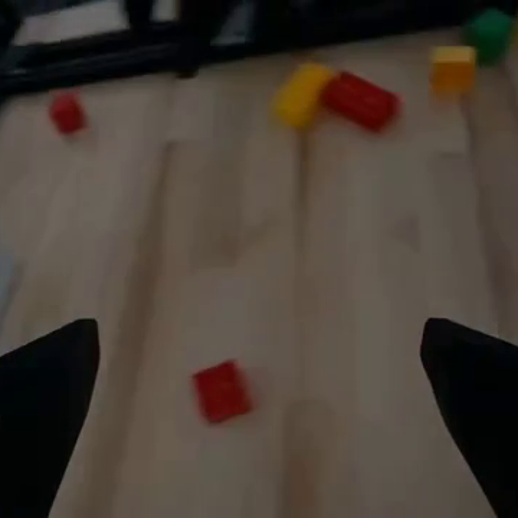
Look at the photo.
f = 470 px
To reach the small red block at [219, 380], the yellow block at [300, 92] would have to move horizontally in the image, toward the left.
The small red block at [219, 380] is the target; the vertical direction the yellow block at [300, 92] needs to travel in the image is down.
